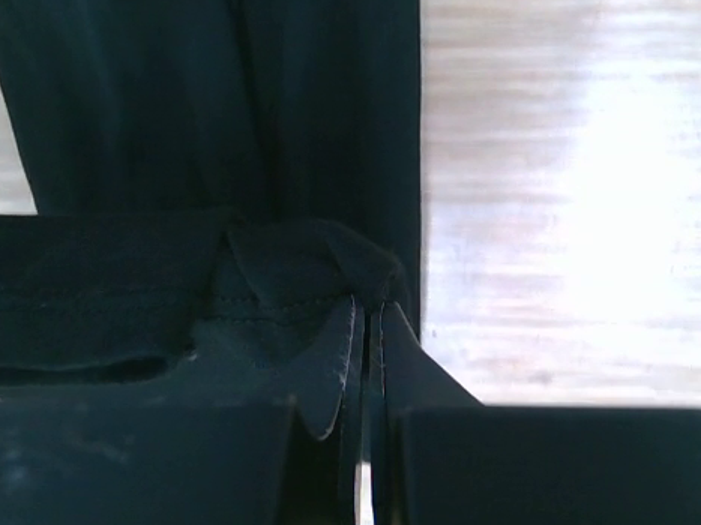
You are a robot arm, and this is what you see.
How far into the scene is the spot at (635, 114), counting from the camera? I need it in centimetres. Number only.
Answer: 20.3
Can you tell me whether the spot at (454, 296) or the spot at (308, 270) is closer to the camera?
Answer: spot at (308, 270)
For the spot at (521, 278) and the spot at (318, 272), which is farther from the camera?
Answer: spot at (521, 278)
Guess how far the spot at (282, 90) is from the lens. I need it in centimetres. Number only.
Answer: 21.0
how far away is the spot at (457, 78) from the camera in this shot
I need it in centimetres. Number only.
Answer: 20.8
